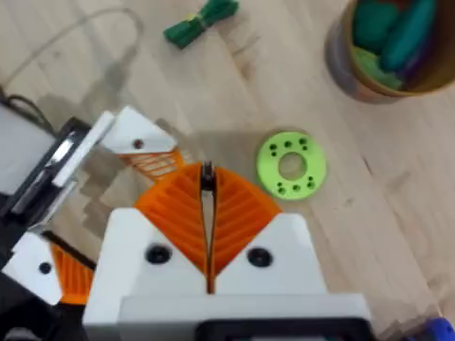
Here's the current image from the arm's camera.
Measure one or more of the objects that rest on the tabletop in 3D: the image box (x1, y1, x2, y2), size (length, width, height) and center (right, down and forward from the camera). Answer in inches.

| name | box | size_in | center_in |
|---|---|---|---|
| lime green plastic ring | [257, 132, 326, 200] | [3.3, 3.3, 0.8] | [3.2, -0.3, 18.1] |

